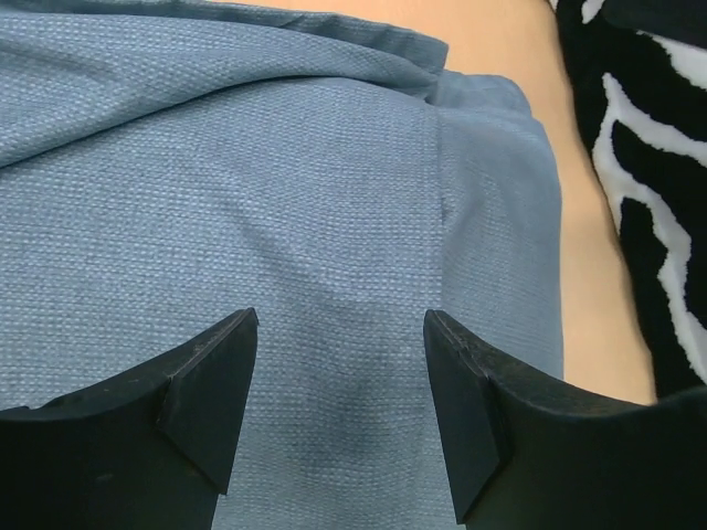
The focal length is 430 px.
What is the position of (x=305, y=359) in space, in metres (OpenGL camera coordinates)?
(-0.021, -0.037, -0.180)

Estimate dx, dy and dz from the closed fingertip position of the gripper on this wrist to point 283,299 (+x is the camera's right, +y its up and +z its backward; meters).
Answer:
(-0.025, 0.004, -0.034)

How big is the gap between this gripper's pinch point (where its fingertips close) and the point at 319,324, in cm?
3.7

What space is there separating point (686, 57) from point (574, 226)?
0.17m

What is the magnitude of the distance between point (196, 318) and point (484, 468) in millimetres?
130

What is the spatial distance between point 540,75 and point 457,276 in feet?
1.21

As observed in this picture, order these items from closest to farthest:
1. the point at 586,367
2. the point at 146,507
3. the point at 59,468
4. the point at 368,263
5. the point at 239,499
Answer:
the point at 59,468 → the point at 146,507 → the point at 239,499 → the point at 368,263 → the point at 586,367

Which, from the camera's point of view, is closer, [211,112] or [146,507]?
[146,507]

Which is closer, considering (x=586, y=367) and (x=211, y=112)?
(x=211, y=112)

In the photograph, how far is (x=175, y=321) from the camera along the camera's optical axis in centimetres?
17.6

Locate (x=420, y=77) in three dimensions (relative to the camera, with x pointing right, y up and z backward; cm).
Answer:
(4.2, 12.7, -28.2)

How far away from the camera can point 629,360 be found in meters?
0.40

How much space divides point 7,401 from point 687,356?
1.564ft

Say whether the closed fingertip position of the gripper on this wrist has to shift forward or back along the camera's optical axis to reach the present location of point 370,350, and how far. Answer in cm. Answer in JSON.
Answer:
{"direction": "forward", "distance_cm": 3.9}

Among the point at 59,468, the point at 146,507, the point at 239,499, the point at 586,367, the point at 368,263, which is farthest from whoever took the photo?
the point at 586,367

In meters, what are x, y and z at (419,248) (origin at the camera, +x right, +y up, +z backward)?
(0.030, 0.011, -0.211)

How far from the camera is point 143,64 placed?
19.6 cm

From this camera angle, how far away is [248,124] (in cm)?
20.1

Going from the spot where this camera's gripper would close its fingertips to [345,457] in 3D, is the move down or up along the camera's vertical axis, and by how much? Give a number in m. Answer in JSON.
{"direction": "down", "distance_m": 0.061}

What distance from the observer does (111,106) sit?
7.51 inches

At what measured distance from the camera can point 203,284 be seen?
7.07 inches

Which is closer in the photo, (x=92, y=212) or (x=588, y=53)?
(x=92, y=212)

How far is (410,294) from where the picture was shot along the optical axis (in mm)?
203

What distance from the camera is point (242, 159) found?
194mm

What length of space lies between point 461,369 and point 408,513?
0.12 metres

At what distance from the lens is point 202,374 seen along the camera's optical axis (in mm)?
100

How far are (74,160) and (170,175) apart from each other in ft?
0.15
